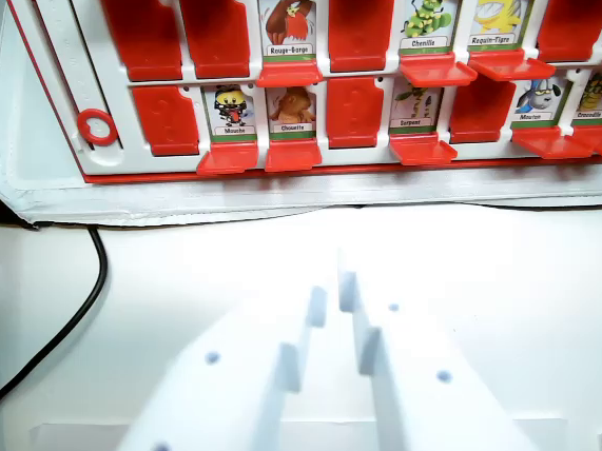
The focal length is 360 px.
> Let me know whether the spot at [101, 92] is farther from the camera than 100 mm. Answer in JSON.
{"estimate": true}
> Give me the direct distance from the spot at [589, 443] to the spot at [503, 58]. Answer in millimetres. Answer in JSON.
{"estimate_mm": 211}
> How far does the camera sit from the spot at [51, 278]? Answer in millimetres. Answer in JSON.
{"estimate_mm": 219}
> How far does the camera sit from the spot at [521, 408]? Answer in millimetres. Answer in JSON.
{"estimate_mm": 207}
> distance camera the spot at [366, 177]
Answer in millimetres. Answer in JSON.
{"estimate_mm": 212}
